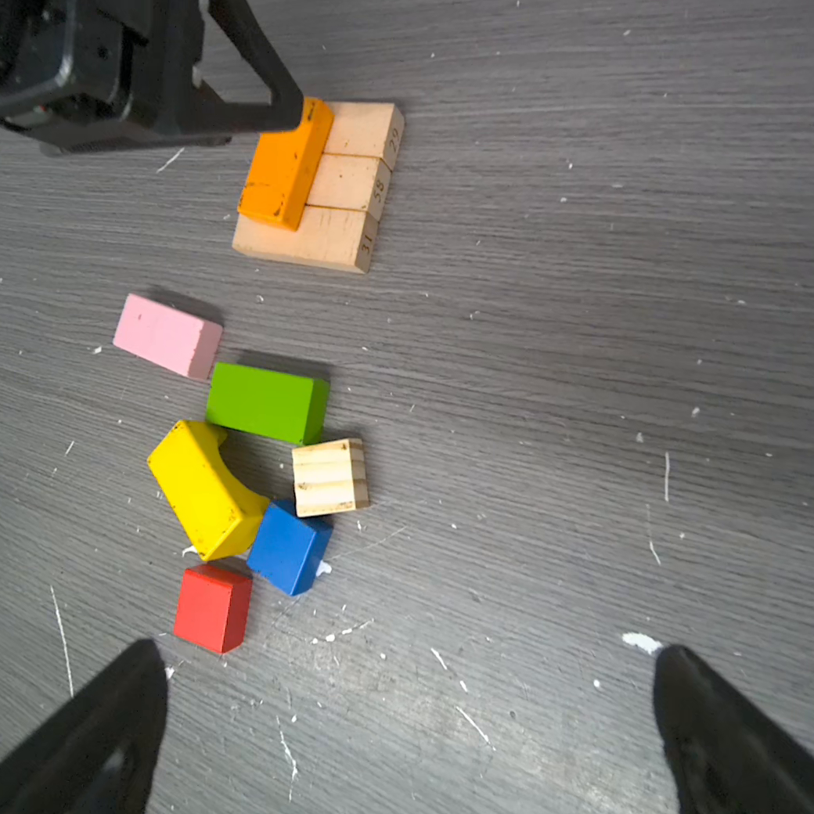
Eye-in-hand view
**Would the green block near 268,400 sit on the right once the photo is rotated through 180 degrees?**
yes

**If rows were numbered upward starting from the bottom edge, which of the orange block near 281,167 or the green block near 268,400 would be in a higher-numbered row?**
the orange block

